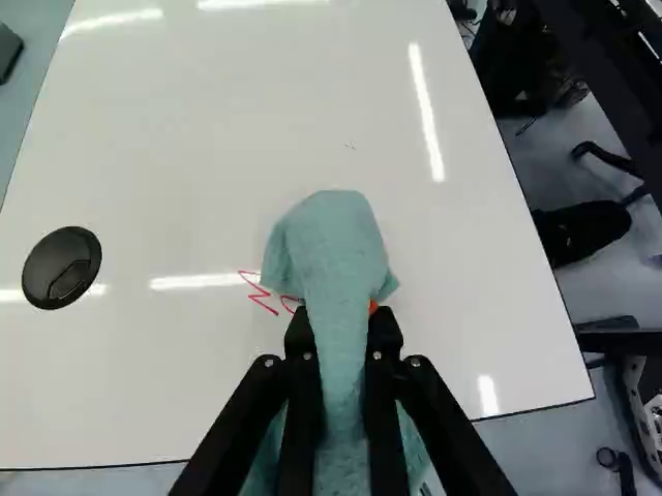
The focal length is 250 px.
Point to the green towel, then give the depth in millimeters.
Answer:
(330, 249), 174 millimeters

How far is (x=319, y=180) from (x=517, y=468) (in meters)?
1.206

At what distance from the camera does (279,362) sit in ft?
0.425

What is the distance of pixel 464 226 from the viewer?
0.261m

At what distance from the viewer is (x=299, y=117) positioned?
294 mm

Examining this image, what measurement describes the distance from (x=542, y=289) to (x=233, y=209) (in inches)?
12.68

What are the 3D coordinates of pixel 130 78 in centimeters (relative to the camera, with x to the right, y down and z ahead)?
(-26.6, -22.8, 30.5)

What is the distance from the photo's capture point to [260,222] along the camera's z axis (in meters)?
0.250

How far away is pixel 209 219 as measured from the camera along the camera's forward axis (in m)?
0.249

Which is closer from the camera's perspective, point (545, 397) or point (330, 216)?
point (330, 216)

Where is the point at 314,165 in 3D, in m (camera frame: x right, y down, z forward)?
(-0.029, -0.102, 0.276)

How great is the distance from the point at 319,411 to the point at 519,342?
8.44 inches

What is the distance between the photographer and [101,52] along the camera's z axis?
31.6 centimetres

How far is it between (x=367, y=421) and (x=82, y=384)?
0.816 ft

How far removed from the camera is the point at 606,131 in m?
1.256

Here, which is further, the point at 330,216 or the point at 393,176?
the point at 393,176

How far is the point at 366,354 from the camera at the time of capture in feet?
0.427

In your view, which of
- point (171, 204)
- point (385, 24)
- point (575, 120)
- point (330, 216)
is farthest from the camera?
point (575, 120)
